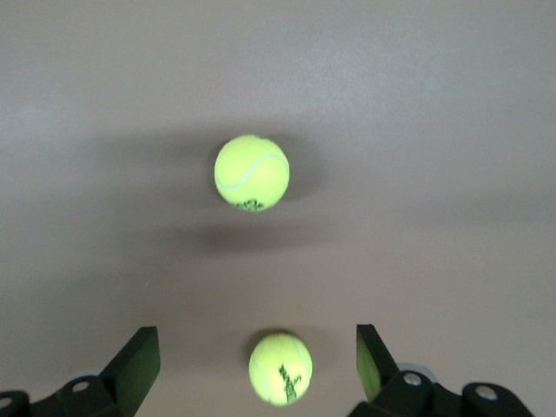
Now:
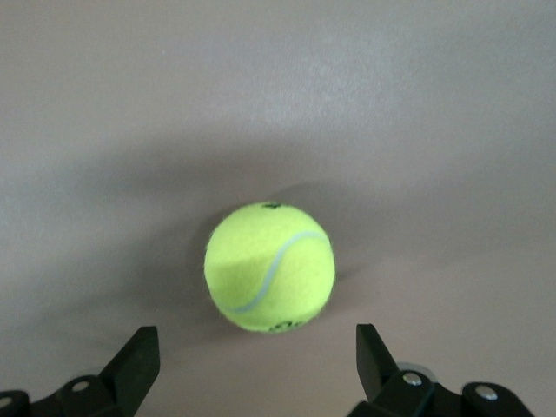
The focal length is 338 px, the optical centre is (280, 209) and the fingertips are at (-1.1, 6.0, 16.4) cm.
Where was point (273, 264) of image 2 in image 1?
[253, 165]
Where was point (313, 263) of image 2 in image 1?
[275, 170]
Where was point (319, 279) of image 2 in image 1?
[277, 181]
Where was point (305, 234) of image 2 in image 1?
[275, 155]
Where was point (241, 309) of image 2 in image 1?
[230, 187]
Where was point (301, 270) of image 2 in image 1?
[268, 172]
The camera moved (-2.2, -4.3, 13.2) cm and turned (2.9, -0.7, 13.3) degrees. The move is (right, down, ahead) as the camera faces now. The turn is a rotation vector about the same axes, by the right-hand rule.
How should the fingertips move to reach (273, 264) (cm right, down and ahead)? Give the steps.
Match in image 1: (253, 165)
Lens distortion: small
Corrected for the turn = (253, 165) rotated by (-2.9, 0.7, -13.3) degrees = (250, 189)
Parallax in y = 189 - 264 = -75 px
Pixels from centre = 189 - 209 = -20 px
Depth = (focal length * move down - pixels from centre * move ahead) / parallax = (338 * (-4.3) - (-20) * 13.2) / (-75) = (-1453.4 - (-264)) / (-75) = -1189.4 / (-75) = 15.9 cm
Right of the camera = (x - centre x) * depth / focal length = (273 - 280) * 15.9 / 338 = -0.3 cm
Down from the camera = (y - centre y) * depth / focal length = (264 - 209) * 15.9 / 338 = 2.6 cm
From the fingertips = (right, down, depth) - fingertips = (-0.3, 2.6, 15.9) - (-1.1, 6.0, 16.4) = (0.8, -3.4, -0.5) cm
Between the fingers? no
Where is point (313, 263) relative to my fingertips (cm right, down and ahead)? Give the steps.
Match in image 1: (275, 170)
Lens distortion: small
Corrected for the turn = (275, 170) rotated by (-2.9, 0.7, -13.3) degrees = (272, 189)
Parallax in y = 189 - 263 = -74 px
Pixels from centre = 189 - 209 = -20 px
Depth = (focal length * move down - pixels from centre * move ahead) / parallax = (338 * (-4.3) - (-20) * 13.2) / (-74) = (-1453.4 - (-264)) / (-74) = -1189.4 / (-74) = 16.1 cm
Right of the camera = (x - centre x) * depth / focal length = (313 - 280) * 16.1 / 338 = 1.6 cm
Down from the camera = (y - centre y) * depth / focal length = (263 - 209) * 16.1 / 338 = 2.6 cm
From the fingertips = (right, down, depth) - fingertips = (1.6, 2.6, 16.1) - (-1.1, 6.0, 16.4) = (2.7, -3.4, -0.3) cm
Between the fingers? no
